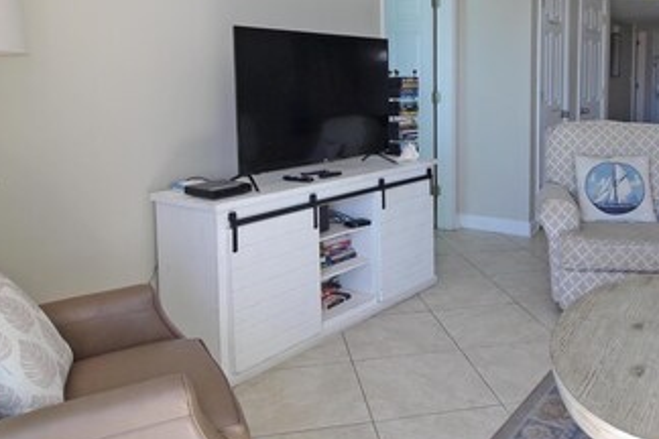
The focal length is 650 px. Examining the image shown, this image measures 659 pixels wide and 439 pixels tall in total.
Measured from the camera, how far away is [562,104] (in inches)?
210

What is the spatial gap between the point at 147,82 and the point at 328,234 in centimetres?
108

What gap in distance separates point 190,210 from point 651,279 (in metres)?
1.75

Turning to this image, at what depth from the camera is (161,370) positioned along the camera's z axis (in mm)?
1823

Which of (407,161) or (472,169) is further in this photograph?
(472,169)

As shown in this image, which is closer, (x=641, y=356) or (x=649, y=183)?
(x=641, y=356)

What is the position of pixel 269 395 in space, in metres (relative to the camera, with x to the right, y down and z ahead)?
(-0.22, 0.66, 2.63)

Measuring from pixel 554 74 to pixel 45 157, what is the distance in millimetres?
4027

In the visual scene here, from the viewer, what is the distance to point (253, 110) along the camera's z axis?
9.24 feet

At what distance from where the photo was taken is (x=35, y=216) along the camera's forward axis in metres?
2.47

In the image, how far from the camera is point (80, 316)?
2.00 m

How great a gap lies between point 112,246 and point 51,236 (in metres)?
0.25

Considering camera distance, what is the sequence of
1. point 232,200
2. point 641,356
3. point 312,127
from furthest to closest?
point 312,127
point 232,200
point 641,356

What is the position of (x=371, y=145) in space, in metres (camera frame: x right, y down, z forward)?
(0.23, -0.41, 3.53)

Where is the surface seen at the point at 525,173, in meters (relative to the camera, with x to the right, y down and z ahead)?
(1.48, -0.35, 4.79)

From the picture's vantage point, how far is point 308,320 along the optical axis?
9.88 ft

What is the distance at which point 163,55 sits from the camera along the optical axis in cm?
280

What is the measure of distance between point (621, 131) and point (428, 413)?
2.05 metres

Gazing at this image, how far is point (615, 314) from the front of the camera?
6.55 feet

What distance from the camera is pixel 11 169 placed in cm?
238

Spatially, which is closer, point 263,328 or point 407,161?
point 263,328

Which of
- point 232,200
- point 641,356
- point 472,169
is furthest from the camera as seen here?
point 472,169

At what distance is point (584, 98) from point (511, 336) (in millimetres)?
3766
